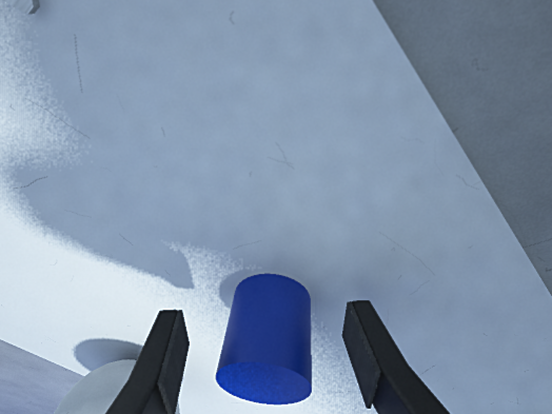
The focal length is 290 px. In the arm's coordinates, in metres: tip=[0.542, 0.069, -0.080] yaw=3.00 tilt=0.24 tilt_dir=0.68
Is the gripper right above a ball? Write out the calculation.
Ball: pixel (90, 411)
Where the gripper would land: (270, 283)
Error right in the picture ≈ -0.083 m
Error up in the picture ≈ -0.060 m
Picture right, in the arm's axes = (cos(yaw), sin(yaw)) = (cos(3.00), sin(3.00)) = (-0.990, 0.141)
Picture up, in the arm's axes = (-sin(yaw), cos(yaw)) = (-0.141, -0.990)
Move = error right × picture right + error up × picture up = -0.083 × (-0.990, 0.141) + (-0.060) × (-0.141, -0.990) = (0.091, 0.048) m
Goal = tip + move = (0.542, 0.069) + (0.091, 0.048) = (0.633, 0.117) m
Distance to move = √(0.091² + 0.048²) = 0.103 m
Lined up (within 0.02 m)? 0.103 ≥ 0.02, so no
